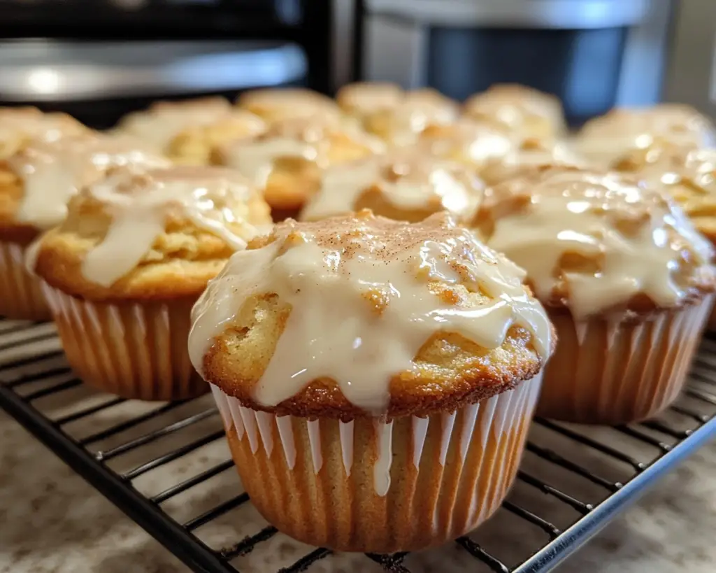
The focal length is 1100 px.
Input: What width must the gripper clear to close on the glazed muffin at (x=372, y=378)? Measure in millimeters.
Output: 72
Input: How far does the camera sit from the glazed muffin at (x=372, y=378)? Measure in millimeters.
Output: 208
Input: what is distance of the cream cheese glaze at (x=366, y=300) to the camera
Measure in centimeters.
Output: 21.4
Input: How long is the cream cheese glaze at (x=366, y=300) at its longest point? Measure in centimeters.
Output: 6.6
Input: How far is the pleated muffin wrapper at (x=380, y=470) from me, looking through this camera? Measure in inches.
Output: 8.7
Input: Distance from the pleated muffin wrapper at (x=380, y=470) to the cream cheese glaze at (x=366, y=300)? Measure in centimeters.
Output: 3.5
